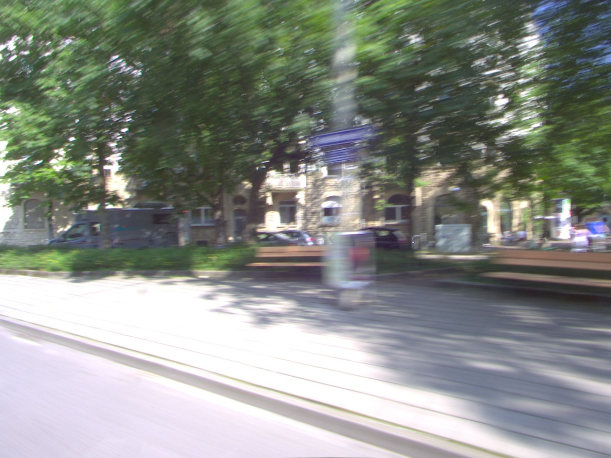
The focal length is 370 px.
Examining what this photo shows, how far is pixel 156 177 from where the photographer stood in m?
13.8

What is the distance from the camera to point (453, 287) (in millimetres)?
7346

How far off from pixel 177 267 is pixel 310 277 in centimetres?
436

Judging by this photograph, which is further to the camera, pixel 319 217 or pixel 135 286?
pixel 319 217

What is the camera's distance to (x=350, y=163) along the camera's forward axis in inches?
239

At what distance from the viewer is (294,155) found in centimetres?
1370

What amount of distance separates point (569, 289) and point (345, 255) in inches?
158

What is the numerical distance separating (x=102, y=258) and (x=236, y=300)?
713 cm

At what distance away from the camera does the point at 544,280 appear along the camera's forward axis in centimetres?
569

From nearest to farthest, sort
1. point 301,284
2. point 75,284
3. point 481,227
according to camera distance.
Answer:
point 301,284
point 75,284
point 481,227

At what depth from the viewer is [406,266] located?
9.75 metres

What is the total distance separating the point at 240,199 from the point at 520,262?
2544 cm

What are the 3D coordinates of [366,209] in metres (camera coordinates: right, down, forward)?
(4.54, -1.42, 27.65)

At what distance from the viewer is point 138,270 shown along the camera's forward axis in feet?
37.9

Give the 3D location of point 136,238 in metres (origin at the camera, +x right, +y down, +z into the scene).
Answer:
(-8.15, 0.44, 18.75)

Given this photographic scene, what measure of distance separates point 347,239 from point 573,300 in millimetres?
3877

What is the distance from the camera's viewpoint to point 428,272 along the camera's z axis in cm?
984

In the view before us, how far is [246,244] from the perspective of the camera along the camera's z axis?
1289 cm

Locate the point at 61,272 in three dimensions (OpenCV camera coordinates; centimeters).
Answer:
(-729, 127, 1174)

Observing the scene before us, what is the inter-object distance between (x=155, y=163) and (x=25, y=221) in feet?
58.2

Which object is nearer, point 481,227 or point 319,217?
point 481,227

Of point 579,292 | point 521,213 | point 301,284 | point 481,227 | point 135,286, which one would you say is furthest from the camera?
point 521,213

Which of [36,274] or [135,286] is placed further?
[36,274]
